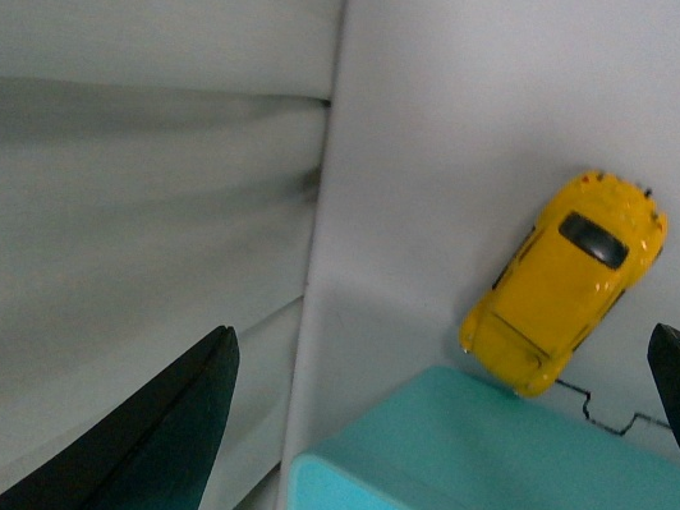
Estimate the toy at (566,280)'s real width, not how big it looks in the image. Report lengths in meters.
Approximately 0.040 meters.
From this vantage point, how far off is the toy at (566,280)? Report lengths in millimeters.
It's about 192 millimeters away.
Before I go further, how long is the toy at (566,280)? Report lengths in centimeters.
I make the toy at (566,280) about 9.9 centimeters.
